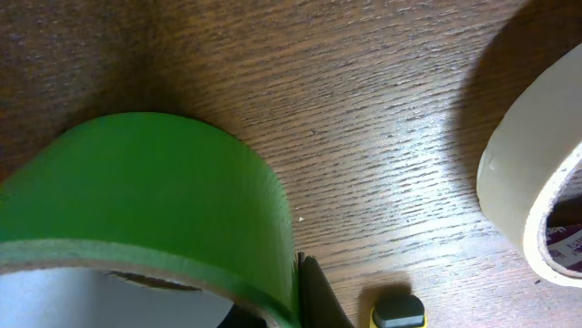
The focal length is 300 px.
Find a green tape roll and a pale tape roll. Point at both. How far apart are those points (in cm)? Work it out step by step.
Green tape roll: at (148, 199), depth ≈ 6.1 cm
Pale tape roll: at (532, 154), depth ≈ 8.2 cm
Offset in the image plane ≈ 9.8 cm
Depth offset = 8.2 - 6.1 = 2.1 cm
Straight-line distance = √(offset in the image plane² + depth offset²) = √(9.8² + 2.1²) = 10.0 cm
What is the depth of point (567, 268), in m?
0.105
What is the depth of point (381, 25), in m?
0.078
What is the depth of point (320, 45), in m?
0.080
